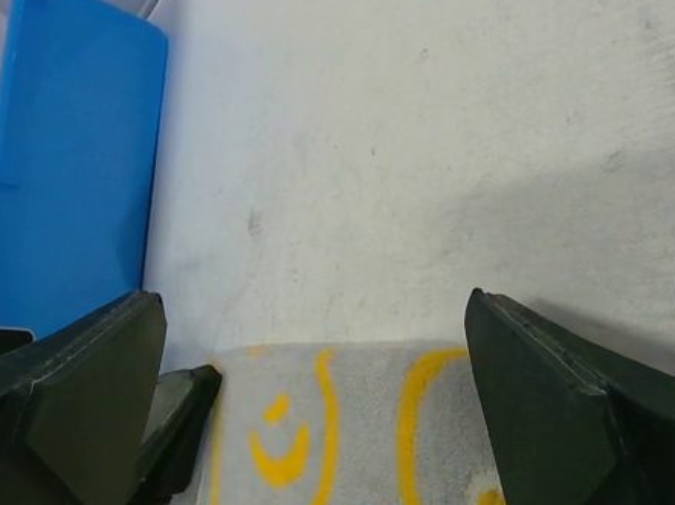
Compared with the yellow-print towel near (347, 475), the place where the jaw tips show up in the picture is higher.
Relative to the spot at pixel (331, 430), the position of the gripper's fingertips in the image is higher.
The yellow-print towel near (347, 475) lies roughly 0.090m from the fingertips.
